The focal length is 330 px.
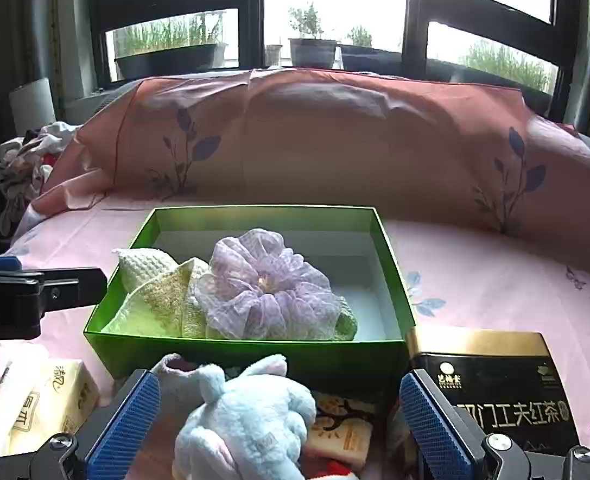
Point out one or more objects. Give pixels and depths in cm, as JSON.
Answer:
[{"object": "black tea tin", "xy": [495, 397], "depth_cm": 16.4}, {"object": "tissue pack", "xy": [39, 409], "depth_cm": 17.8}]

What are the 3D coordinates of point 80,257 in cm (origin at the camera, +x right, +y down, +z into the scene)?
(-31.5, 1.8, 42.0)

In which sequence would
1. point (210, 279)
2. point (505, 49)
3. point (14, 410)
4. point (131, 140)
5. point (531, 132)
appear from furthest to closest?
point (505, 49) → point (131, 140) → point (531, 132) → point (210, 279) → point (14, 410)

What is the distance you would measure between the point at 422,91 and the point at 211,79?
40.1 cm

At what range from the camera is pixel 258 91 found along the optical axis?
1.838 ft

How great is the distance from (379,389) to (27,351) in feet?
1.02

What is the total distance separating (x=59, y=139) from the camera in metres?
0.59

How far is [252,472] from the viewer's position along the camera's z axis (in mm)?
140

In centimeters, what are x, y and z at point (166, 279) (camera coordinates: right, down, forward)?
(-12.7, 3.7, 31.3)

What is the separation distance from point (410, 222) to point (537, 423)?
403mm

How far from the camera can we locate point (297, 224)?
0.41m

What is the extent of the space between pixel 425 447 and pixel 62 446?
10.7 centimetres

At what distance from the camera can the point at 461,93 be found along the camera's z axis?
0.52 metres

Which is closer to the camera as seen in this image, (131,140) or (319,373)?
(319,373)

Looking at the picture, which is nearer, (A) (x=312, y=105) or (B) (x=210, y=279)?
(B) (x=210, y=279)

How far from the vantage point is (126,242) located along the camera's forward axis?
454mm

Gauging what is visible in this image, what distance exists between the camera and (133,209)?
53.7 cm

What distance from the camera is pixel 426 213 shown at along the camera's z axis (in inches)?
21.47
